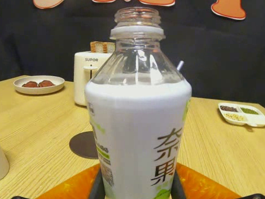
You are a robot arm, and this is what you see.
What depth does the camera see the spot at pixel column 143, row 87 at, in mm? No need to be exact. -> From the lens, the spot at pixel column 143, row 87 is about 78 mm away.
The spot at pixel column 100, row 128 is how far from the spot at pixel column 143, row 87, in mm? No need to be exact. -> distance from the spot at pixel column 143, row 87 to the spot at pixel column 100, row 128 is roughly 32 mm
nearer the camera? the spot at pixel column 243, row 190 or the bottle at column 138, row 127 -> From the camera's viewpoint, the closer of the spot at pixel column 243, row 190 and the bottle at column 138, row 127 is the bottle at column 138, row 127.
